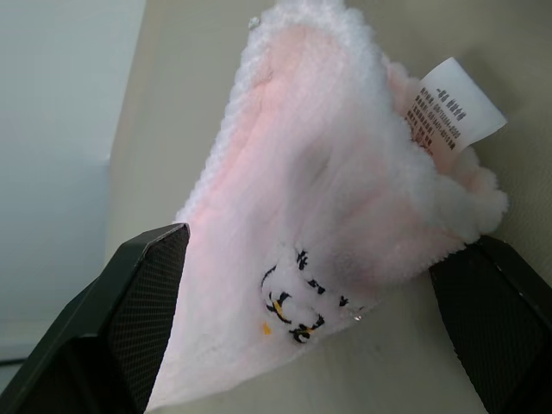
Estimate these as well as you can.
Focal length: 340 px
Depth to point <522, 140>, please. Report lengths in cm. approx. 7.9 cm
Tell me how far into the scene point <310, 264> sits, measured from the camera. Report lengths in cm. approx. 8.7 cm
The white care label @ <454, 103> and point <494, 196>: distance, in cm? approx. 2.5 cm
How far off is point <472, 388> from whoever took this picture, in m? approx. 0.080 m
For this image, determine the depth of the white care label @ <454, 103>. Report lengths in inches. approx. 3.2 in
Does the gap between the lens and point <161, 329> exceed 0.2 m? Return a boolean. false
